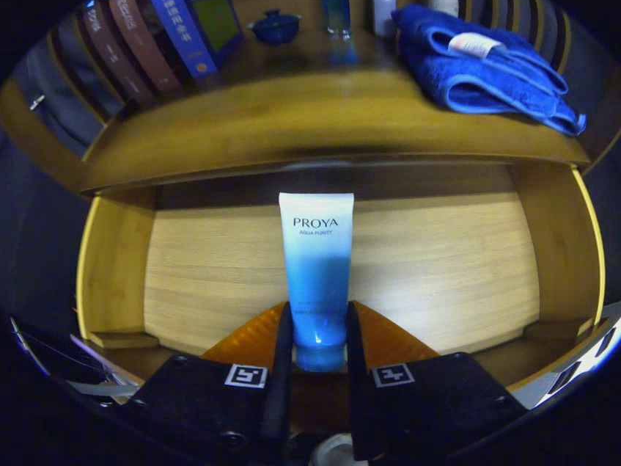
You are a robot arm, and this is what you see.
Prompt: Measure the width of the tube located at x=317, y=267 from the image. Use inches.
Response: About 1.2 inches

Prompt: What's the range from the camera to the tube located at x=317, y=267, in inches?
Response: About 4.3 inches

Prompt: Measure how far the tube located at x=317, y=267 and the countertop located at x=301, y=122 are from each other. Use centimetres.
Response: About 11.0 centimetres

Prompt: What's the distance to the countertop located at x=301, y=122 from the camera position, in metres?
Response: About 0.154 metres

